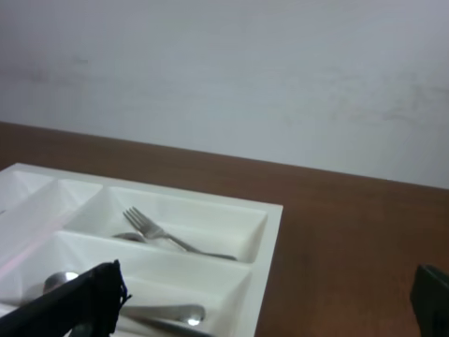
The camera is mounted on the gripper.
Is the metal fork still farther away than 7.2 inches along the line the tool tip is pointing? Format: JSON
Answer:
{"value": true}
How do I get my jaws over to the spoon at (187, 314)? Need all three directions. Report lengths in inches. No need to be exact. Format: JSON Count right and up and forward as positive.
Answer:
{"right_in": -3, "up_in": -8, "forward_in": 6}
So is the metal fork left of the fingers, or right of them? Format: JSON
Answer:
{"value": "left"}
